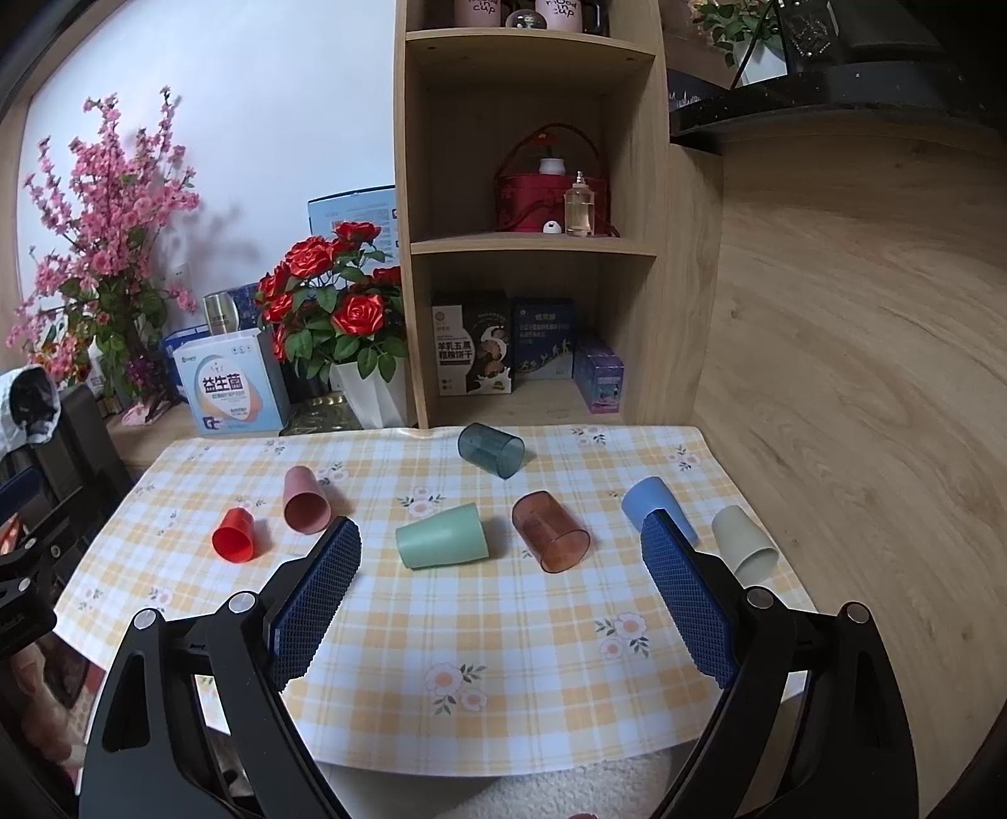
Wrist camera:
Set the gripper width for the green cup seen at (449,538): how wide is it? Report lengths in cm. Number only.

6.4

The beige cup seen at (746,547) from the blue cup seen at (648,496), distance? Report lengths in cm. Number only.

15.5

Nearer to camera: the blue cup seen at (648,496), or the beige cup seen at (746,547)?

beige cup

